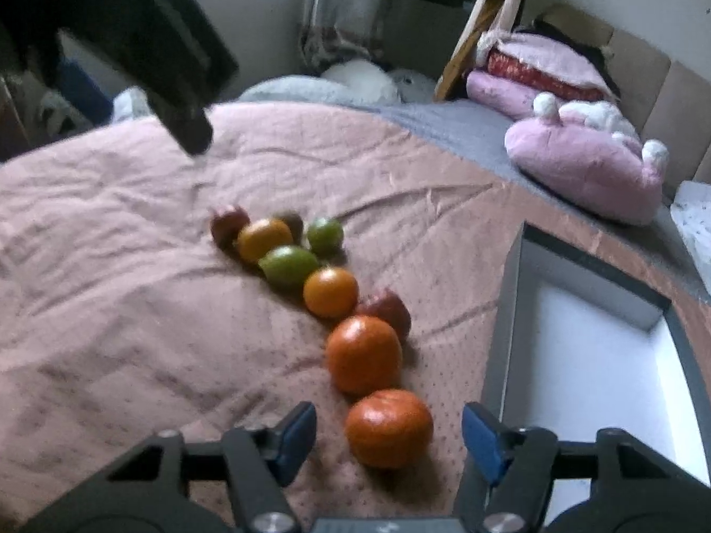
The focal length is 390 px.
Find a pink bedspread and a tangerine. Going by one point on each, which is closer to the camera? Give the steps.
Pink bedspread: pixel (108, 326), depth ~ 16.8 cm
Tangerine: pixel (363, 348), depth ~ 19.2 cm
Depths: 16.8 < 19.2
Answer: pink bedspread
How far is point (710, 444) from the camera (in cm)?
19.3
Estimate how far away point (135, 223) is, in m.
0.249
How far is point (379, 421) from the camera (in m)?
0.164
